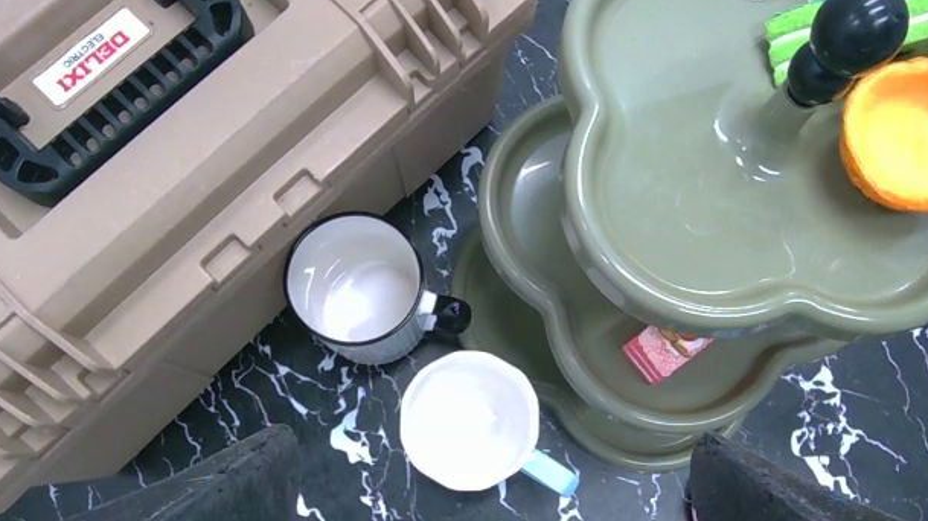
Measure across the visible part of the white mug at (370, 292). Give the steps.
Physical size ≈ 8.5 cm
Edges: (320, 339), (415, 252)
Apparent size = √((415 - 320)² + (339 - 252)²) = 129 px
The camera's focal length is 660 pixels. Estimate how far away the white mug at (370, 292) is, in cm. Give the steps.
Depth = focal length × physical size / apparent size = 660 × 8.5 / 129 = 43.5 cm
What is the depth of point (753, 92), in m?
0.283
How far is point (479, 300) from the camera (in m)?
0.506
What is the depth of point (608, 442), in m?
0.490
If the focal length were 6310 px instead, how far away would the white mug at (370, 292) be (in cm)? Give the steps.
Depth = focal length × physical size / apparent size = 6310 × 8.5 / 129 = 415.8 cm
